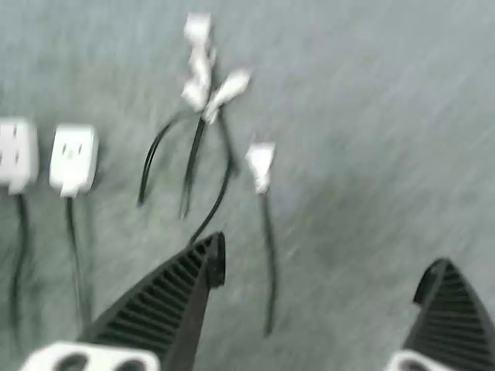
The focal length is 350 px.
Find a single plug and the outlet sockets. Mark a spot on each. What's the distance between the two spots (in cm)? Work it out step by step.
Single plug: at (261, 164), depth ≈ 31.8 cm
Outlet sockets: at (74, 159), depth ≈ 27.3 cm
Difference in the image plane ≈ 14.7 cm
Depth difference = 31.8 - 27.3 = 4.5 cm
Straight-line distance = √(difference in the image plane² + depth difference²) = √(14.7² + 4.5²) = 15.4 cm
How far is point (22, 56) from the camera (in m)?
0.314
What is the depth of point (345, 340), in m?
0.287
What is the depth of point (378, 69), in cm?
37.1
